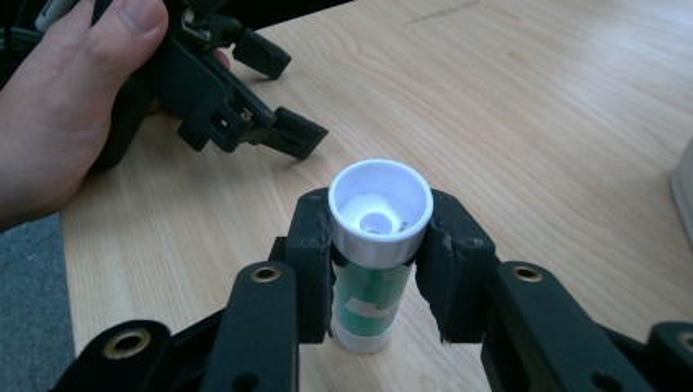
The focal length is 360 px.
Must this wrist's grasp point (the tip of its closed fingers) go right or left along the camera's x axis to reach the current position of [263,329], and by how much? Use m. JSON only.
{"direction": "left", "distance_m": 0.022}

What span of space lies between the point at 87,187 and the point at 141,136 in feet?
0.163

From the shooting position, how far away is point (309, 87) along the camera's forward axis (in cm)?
28.1

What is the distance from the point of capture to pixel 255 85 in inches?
11.20

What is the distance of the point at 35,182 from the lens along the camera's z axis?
175mm

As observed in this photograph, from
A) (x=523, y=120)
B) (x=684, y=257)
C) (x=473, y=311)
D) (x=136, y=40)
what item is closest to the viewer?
(x=473, y=311)

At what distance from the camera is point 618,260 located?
179 millimetres

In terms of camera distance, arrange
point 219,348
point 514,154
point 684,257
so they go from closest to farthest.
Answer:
point 219,348 → point 684,257 → point 514,154

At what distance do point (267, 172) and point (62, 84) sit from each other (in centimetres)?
10.8

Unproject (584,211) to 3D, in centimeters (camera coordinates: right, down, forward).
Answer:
(13.4, 0.9, 19.8)

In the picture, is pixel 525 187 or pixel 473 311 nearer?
pixel 473 311

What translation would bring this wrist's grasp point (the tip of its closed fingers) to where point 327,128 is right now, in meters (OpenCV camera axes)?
(-0.021, -0.054, 0.137)

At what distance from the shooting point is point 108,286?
180mm

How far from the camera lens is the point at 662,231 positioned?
18.8cm

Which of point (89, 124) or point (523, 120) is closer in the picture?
point (89, 124)

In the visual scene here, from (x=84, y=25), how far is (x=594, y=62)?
35.2 centimetres

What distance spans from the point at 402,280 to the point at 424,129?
0.557ft

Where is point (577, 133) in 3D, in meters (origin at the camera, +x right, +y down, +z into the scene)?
(0.156, -0.042, 0.237)

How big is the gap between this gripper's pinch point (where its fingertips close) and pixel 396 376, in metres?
0.080

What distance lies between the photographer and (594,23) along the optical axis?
0.328m

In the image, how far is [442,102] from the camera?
26.3 cm

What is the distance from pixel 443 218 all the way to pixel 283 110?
0.451ft

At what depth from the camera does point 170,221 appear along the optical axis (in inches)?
8.05

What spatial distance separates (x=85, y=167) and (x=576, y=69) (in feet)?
1.142

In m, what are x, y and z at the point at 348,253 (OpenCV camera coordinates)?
(0.001, 0.014, 0.084)

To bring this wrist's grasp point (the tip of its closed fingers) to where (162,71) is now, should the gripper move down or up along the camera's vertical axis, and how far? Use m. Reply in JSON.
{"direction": "up", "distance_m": 0.066}

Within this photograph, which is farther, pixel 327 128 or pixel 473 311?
pixel 327 128
